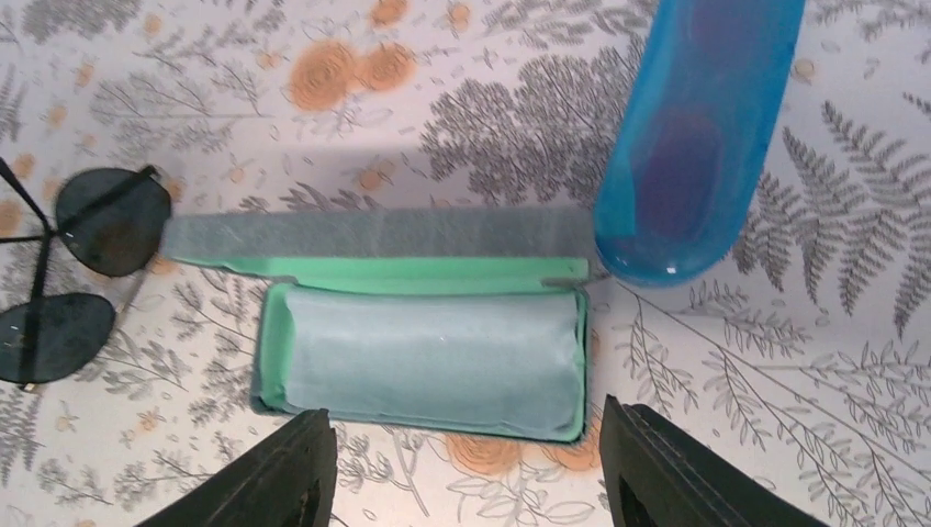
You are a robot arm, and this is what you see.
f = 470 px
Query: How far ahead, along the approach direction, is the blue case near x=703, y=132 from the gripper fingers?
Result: 11.6 cm in the pointing direction.
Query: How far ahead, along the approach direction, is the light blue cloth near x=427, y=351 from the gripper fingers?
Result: 11.3 cm in the pointing direction.
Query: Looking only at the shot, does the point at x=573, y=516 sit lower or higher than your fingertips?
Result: The point at x=573, y=516 is lower in the shot.
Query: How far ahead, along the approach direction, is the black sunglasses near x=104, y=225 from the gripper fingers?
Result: 19.8 cm in the pointing direction.
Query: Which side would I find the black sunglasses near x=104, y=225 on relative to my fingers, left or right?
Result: That's left.
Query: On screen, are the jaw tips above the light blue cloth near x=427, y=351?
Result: No.
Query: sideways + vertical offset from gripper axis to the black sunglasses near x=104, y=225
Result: You'd move 23.5 cm left and 3.0 cm down.
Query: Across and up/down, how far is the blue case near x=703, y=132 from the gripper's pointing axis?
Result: To line the gripper up with the blue case near x=703, y=132 in its own frame, it should move 8.6 cm right and 4.1 cm up.
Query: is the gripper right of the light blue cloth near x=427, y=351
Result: yes
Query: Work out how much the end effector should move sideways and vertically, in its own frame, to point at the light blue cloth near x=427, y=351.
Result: The gripper should go 2.4 cm left and 6.1 cm down.
